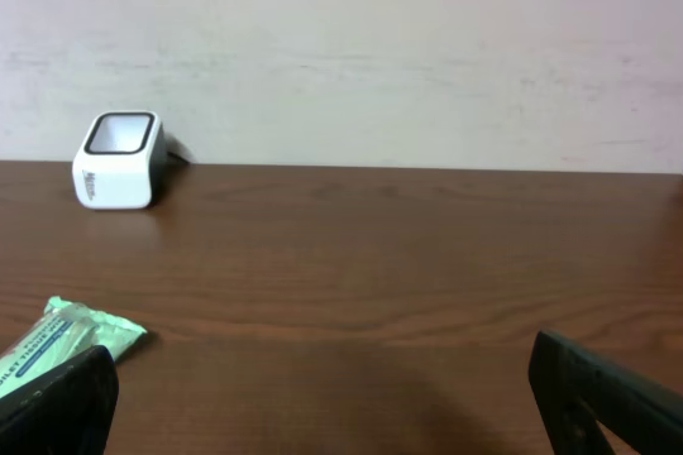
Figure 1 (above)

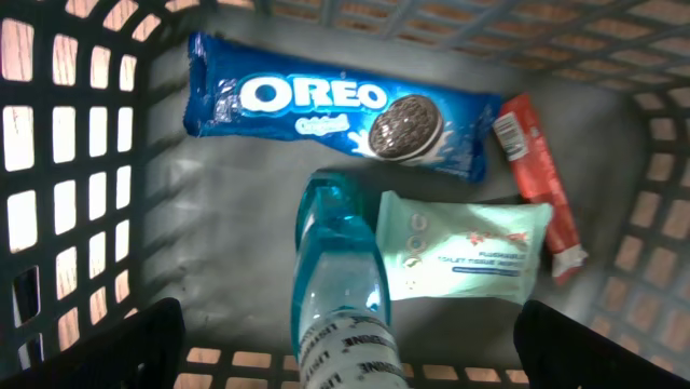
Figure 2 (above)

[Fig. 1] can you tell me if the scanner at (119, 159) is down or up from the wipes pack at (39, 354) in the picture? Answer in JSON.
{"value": "up"}

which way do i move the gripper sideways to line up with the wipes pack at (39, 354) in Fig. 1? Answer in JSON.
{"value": "left"}

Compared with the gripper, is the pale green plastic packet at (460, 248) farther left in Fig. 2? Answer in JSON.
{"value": false}

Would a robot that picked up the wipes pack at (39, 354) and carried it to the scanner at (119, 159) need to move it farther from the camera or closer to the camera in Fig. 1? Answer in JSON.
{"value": "farther"}

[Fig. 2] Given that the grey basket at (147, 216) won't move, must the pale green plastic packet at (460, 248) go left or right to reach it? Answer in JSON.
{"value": "left"}

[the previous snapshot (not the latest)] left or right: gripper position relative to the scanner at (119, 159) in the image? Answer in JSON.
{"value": "right"}

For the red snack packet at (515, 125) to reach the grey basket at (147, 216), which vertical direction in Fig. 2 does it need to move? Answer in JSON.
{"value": "down"}

